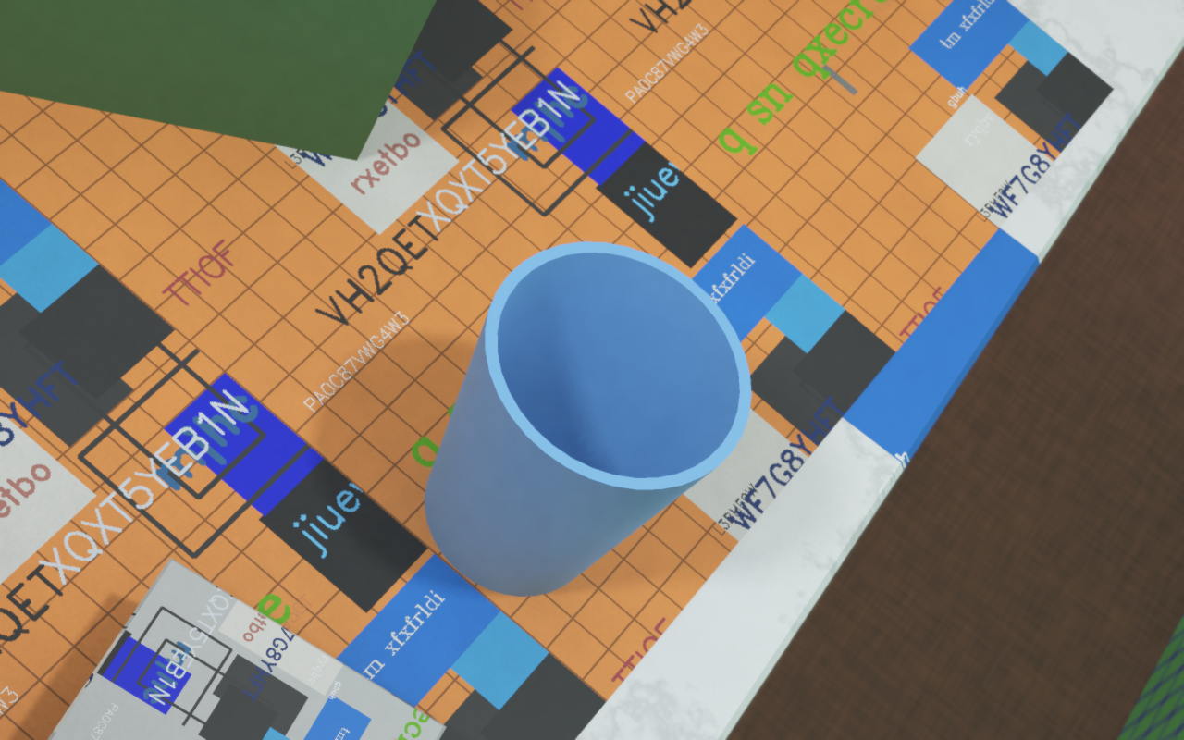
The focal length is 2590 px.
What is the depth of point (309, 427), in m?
0.662
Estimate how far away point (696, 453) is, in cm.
62.3
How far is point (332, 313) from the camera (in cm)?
68.2
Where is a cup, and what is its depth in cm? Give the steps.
Position in the image: (598, 398)
Edges: (463, 384), (709, 472)
Apparent span = sqrt((709 - 463)^2 + (472 - 384)^2) = 261 px
True span ≈ 6.2 cm
Distance from the camera = focal length * true span / apparent span = 2590 * 6.2 / 261 = 61.5 cm
